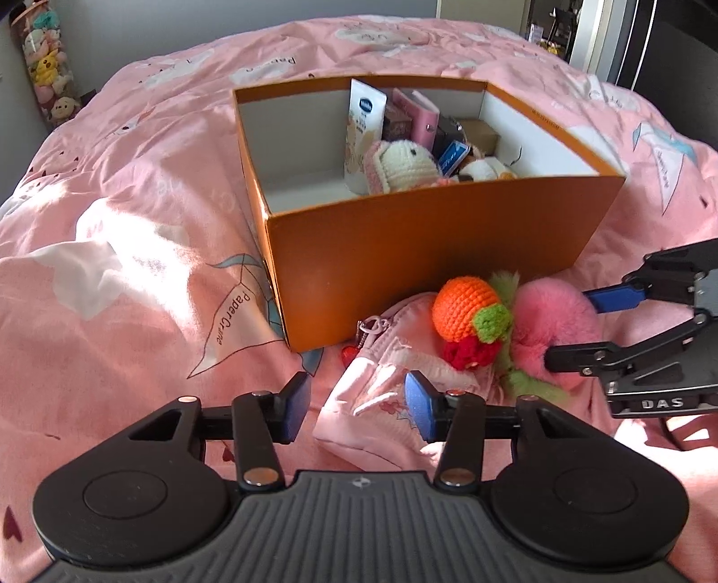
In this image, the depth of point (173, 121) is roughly 0.34 metres.
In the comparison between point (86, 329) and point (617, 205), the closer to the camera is point (86, 329).
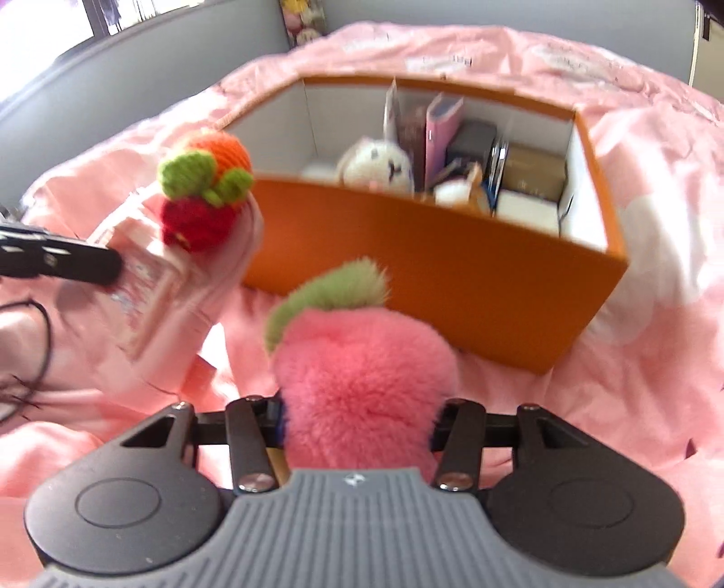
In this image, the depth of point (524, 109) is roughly 0.26 metres.
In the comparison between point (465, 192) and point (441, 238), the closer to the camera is point (441, 238).
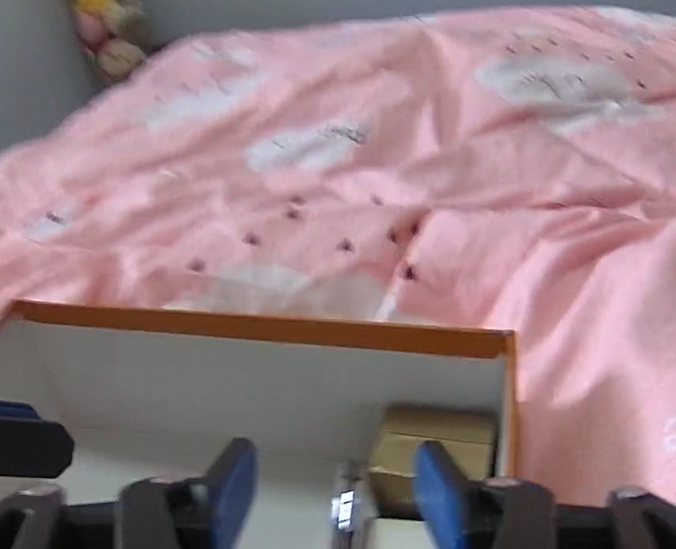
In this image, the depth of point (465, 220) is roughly 0.45 metres.
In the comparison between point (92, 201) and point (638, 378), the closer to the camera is point (638, 378).
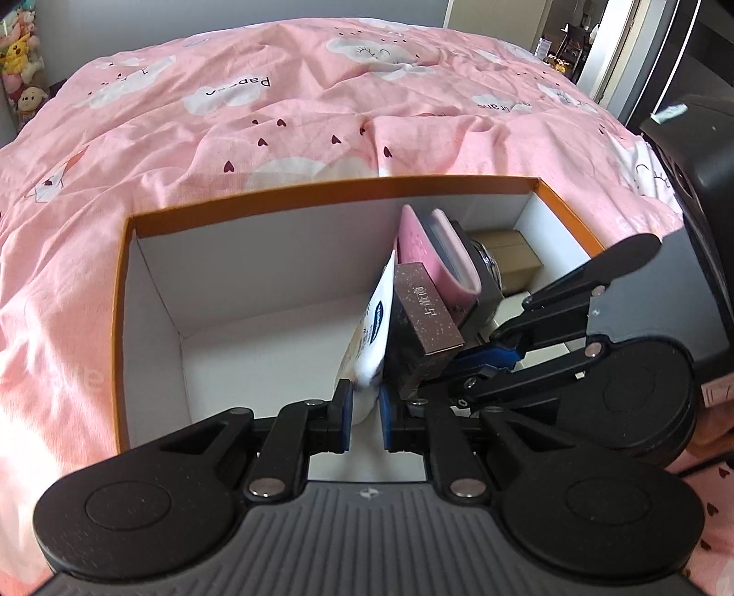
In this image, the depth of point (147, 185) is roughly 0.26 metres.
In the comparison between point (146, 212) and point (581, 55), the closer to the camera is point (146, 212).
